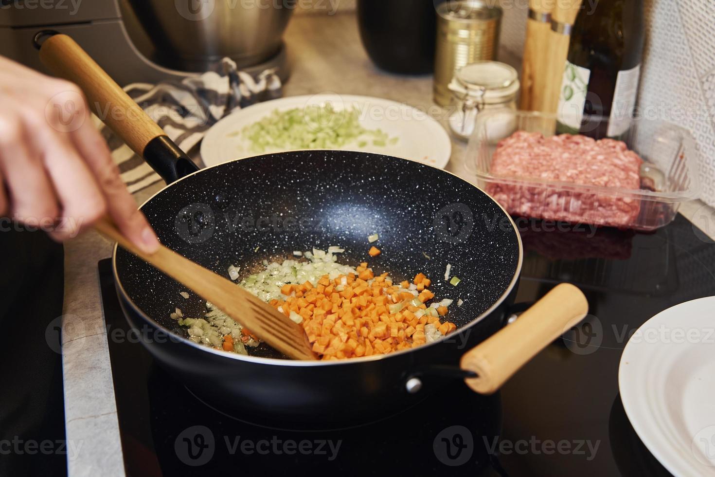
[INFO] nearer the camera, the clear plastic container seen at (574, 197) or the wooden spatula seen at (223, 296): the wooden spatula
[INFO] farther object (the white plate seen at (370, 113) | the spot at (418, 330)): the white plate seen at (370, 113)
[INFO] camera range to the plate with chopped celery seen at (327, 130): 96 centimeters
